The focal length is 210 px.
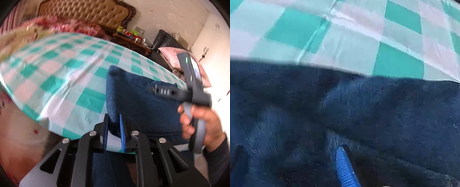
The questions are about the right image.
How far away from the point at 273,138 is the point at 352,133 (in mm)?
56

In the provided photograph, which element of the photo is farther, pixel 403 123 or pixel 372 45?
pixel 372 45

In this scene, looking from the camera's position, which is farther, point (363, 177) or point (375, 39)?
point (375, 39)

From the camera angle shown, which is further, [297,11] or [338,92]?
[297,11]

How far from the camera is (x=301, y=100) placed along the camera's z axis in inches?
5.84

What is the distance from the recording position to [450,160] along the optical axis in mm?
156

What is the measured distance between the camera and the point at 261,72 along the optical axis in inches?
5.88

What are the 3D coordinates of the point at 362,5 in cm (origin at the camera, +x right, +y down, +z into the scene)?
(2.8, -11.8, 26.8)

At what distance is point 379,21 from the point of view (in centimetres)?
25.6

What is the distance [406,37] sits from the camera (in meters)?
0.252

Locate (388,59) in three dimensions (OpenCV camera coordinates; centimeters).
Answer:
(4.8, -3.6, 21.9)

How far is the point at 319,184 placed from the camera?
11.8 centimetres

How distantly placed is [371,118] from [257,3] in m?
0.192

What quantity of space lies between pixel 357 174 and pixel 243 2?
23.6cm

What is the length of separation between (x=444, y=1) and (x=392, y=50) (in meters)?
0.260

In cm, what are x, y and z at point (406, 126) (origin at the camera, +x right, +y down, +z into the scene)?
(5.0, 2.5, 16.0)

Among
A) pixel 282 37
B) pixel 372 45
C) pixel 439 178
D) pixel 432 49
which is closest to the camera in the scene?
pixel 439 178

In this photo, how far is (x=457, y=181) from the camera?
130 mm

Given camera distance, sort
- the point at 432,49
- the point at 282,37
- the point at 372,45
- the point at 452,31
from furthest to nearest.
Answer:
the point at 452,31
the point at 432,49
the point at 372,45
the point at 282,37

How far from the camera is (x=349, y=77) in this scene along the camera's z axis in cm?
17.0

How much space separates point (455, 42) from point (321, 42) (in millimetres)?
220

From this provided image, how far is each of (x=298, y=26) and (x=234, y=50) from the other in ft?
0.243

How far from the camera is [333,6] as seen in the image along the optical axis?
0.819 feet
